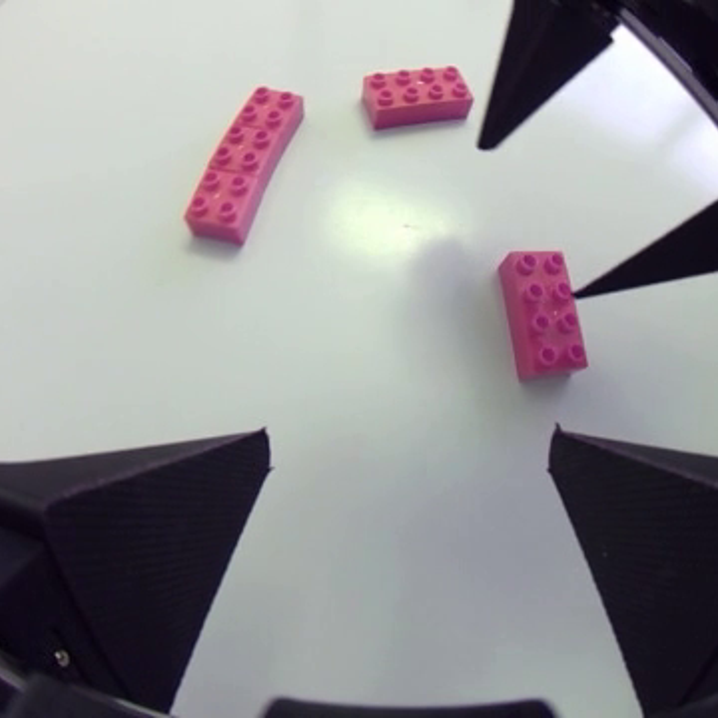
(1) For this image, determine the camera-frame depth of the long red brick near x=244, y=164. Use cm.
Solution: Around 21.4 cm.
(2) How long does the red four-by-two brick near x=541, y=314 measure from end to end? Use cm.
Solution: Around 6.2 cm long.
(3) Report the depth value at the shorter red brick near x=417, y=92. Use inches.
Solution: It's 9.6 in away.
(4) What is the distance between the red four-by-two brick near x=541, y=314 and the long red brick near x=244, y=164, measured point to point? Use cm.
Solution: It's about 16.8 cm.
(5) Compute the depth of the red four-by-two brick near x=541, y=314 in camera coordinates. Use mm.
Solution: About 211 mm from the camera.
